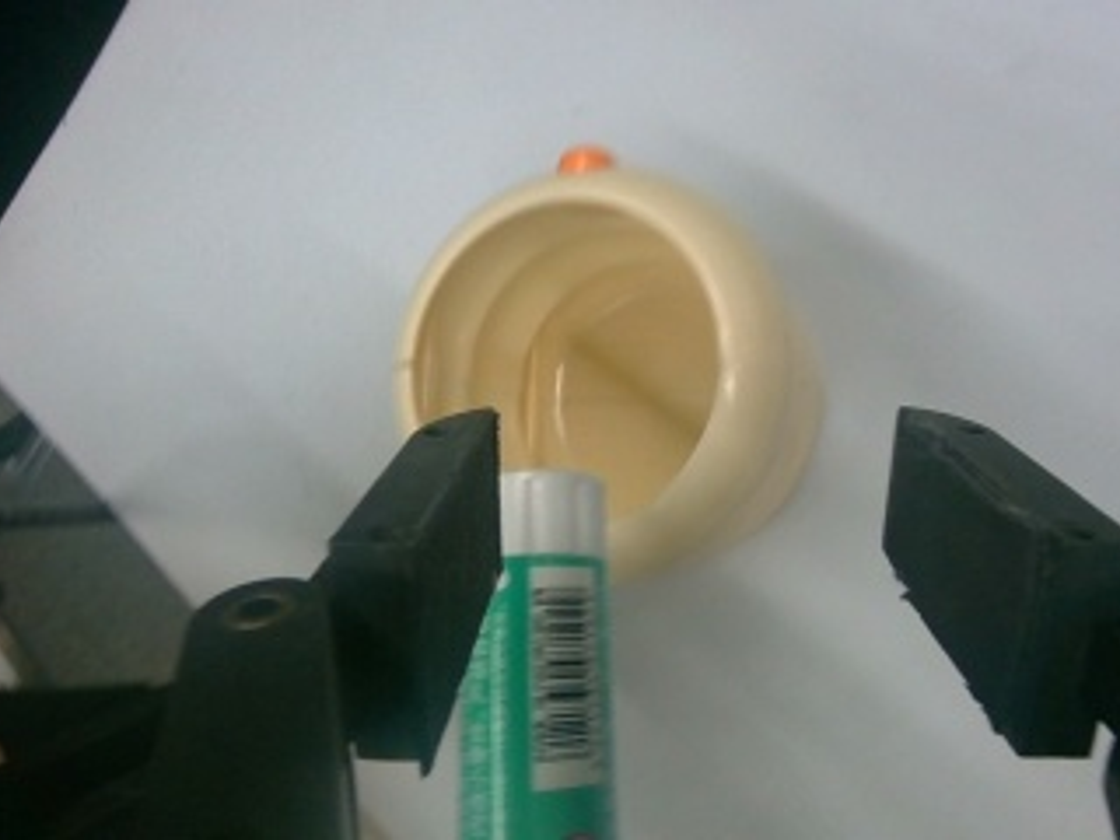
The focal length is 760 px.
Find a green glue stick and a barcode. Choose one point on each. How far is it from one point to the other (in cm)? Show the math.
Green glue stick: at (533, 691), depth: about 13.3 cm
Barcode: at (565, 621), depth: about 13.8 cm
Offset in the image plane: about 1.2 cm
Depth offset = 13.8 - 13.3 = 0.5 cm
Total distance = sqrt(offset in the image plane^2 + depth offset^2) = sqrt(1.2^2 + 0.5^2) = 1.3 cm
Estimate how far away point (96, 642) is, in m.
1.244
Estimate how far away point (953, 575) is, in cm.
8.5
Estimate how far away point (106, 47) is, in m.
0.368
